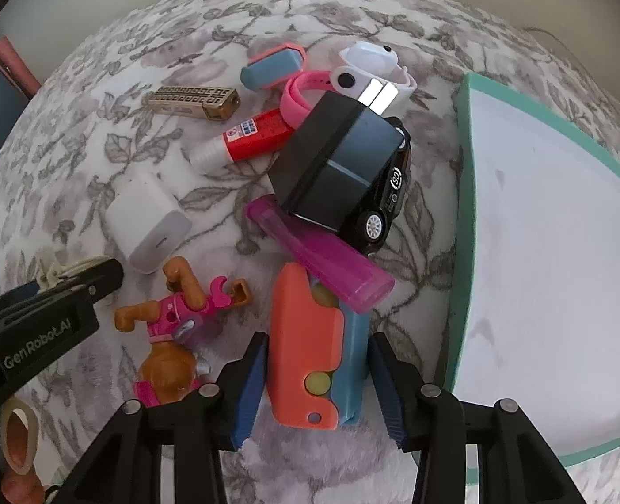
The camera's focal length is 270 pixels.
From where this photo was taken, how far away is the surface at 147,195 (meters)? 0.126 m
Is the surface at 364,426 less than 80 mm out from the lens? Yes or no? No
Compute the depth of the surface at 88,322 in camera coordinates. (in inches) 3.4 in
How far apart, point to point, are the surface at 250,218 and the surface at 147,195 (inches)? 2.3 in
